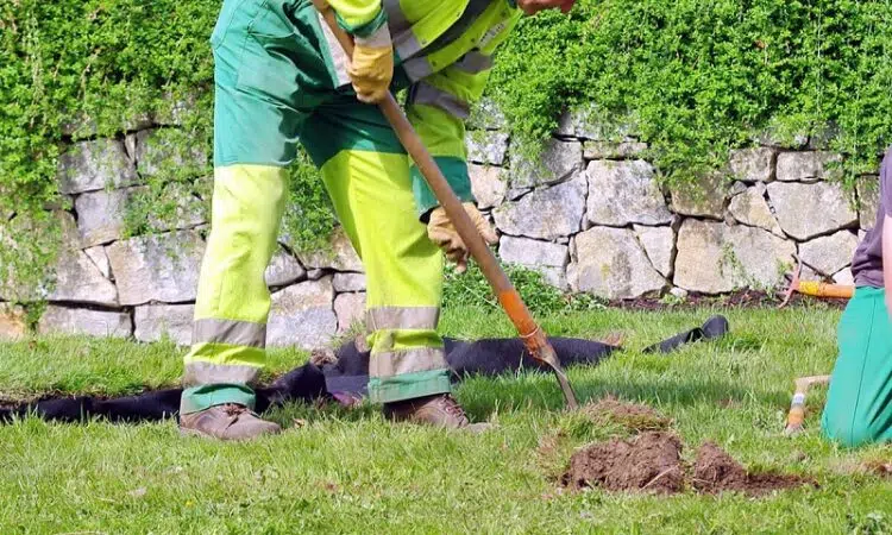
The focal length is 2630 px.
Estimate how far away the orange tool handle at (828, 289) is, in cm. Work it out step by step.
Endpoints: (797, 287), (852, 294)
Real span ≈ 23.8 cm
Span in pixels = √((852 − 797)² + (294 − 287)²) = 55 px
Depth = focal length × real span / span in pixels = 2630 × 23.8 / 55 = 1138.1 cm
